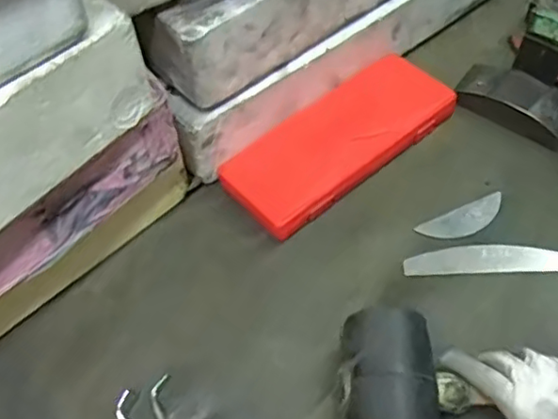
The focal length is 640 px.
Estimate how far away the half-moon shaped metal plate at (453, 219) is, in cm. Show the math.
Opposite edges: (414, 231), (501, 193)
Physical size ≈ 9.3 cm
Size in pixels = √((501 − 414)² + (231 − 193)²) = 95 px
Depth = focal length × physical size ÷ size in pixels = 640 × 9.3 ÷ 95 = 62.7 cm
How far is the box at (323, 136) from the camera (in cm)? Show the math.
Opposite edges: (245, 208), (429, 74)
Physical size ≈ 23.4 cm
Size in pixels = √((429 − 245)² + (208 − 74)²) = 228 px
Depth = focal length × physical size ÷ size in pixels = 640 × 23.4 ÷ 228 = 65.7 cm
